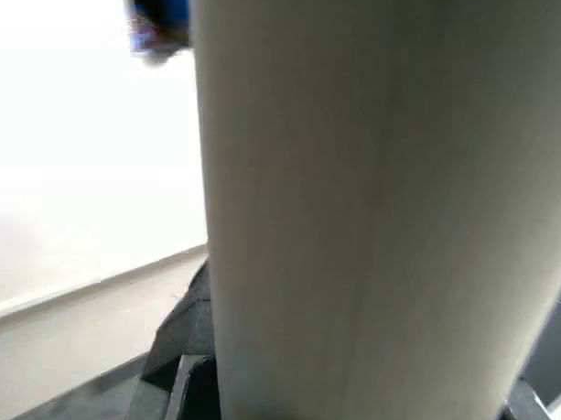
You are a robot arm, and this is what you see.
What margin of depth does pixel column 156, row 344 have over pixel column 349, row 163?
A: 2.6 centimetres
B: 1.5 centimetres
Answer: A: 2.6 centimetres
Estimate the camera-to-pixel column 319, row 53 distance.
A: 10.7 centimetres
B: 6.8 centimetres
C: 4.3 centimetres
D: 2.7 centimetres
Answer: C: 4.3 centimetres
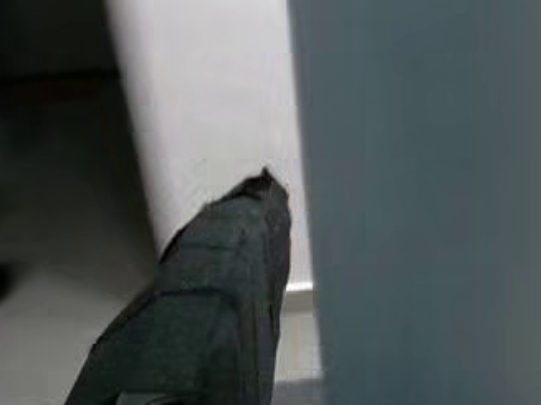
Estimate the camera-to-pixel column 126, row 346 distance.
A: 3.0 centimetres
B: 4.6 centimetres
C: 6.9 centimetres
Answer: C: 6.9 centimetres
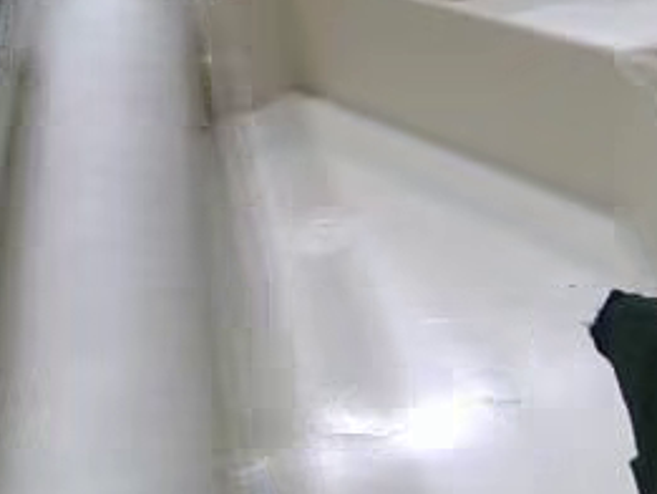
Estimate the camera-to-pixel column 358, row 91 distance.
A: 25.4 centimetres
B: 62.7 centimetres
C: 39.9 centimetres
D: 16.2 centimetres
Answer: A: 25.4 centimetres
